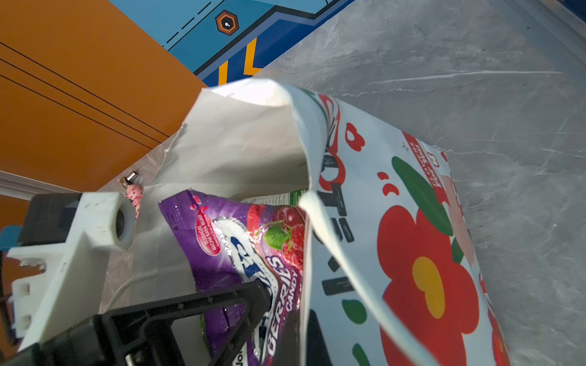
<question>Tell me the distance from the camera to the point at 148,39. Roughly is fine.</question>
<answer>20 inches</answer>
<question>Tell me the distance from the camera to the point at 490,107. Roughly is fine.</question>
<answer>12 inches</answer>
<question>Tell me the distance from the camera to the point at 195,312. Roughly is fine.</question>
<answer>5 inches</answer>
